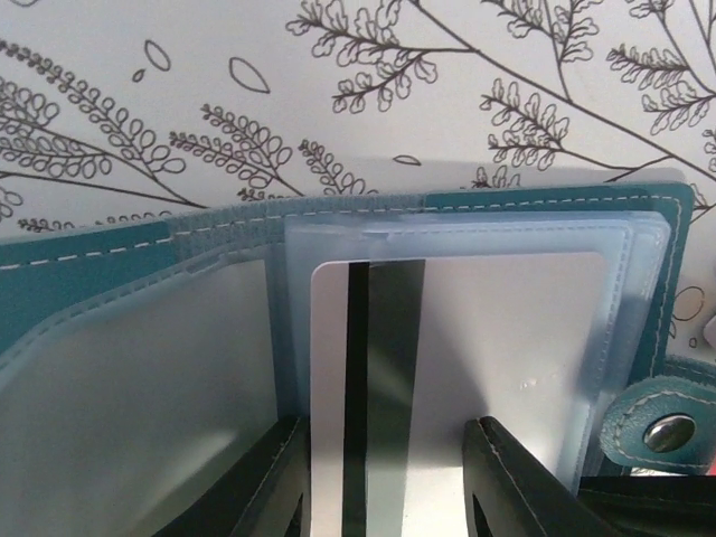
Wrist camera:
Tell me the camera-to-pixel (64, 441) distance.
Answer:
It's about 8.8 cm away.
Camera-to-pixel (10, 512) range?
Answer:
Roughly 9.1 cm from the viewpoint.
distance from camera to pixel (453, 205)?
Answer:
Maybe 8.9 cm.
